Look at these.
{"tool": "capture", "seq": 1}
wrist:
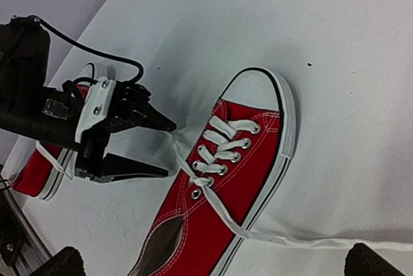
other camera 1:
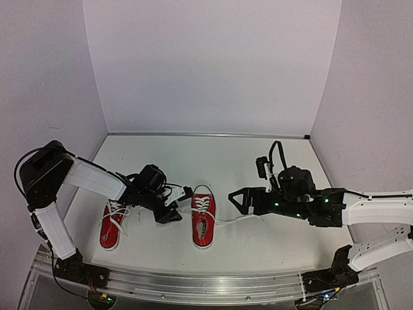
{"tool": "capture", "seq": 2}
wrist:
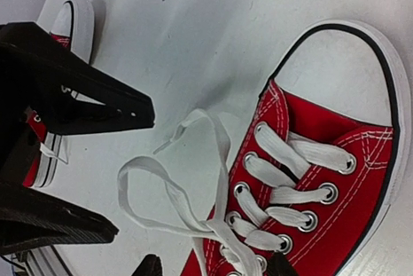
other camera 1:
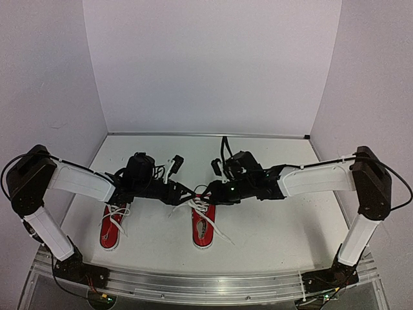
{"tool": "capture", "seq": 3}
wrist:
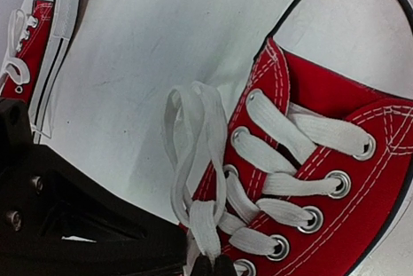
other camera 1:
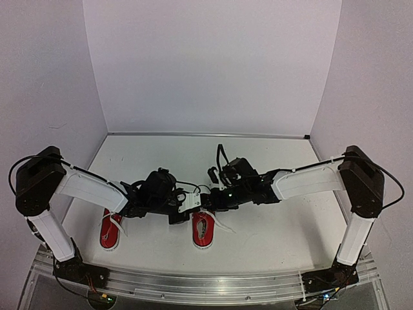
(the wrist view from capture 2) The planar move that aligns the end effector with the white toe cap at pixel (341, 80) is six centimetres to the right and four centimetres up.
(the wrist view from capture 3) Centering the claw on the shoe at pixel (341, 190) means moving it four centimetres to the right and two centimetres up.
